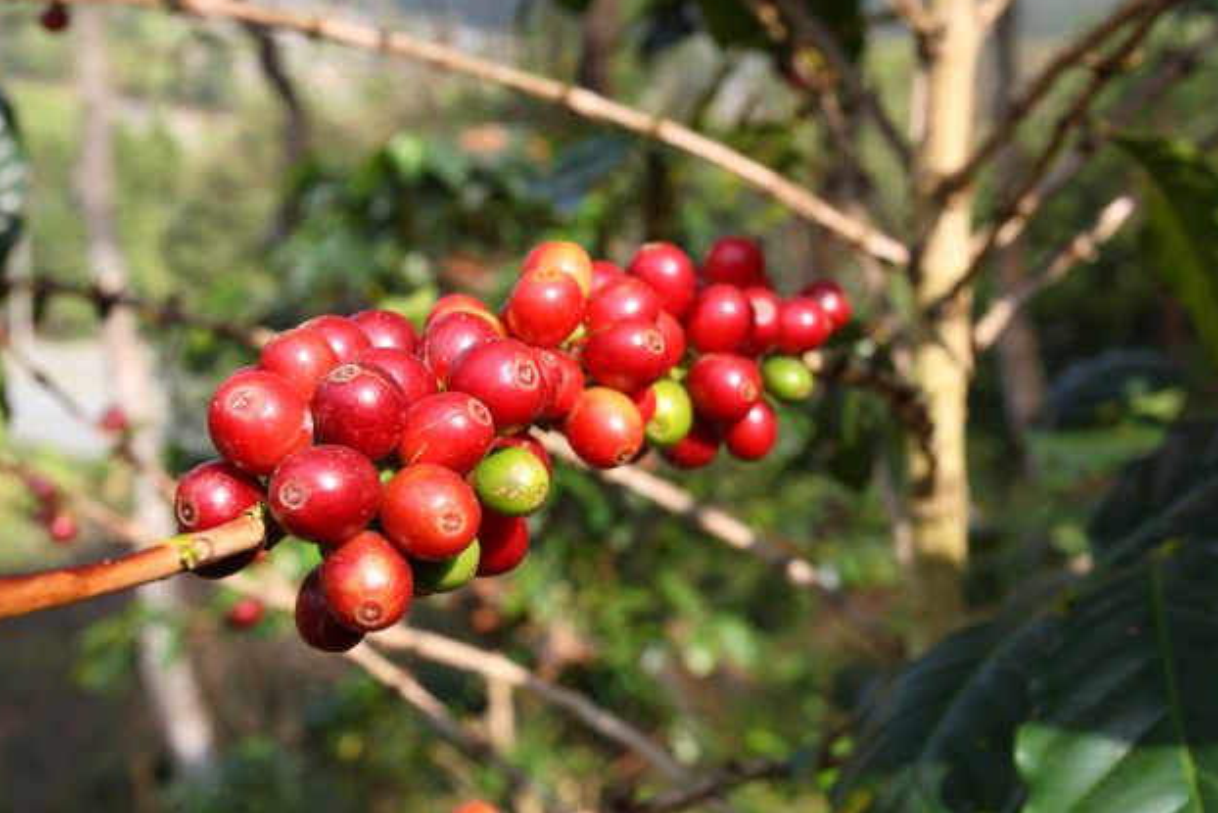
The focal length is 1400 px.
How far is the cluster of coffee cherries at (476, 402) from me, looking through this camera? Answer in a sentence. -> That's 18.7 cm.
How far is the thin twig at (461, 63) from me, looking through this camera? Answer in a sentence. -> That's 29.6 cm.
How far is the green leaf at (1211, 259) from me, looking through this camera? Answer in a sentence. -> That's 32.4 cm.
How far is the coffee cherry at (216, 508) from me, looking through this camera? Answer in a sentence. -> That's 17.6 cm.
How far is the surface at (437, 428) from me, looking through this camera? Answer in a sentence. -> That's 18.3 cm.
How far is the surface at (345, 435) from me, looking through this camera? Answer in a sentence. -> That's 17.9 cm.
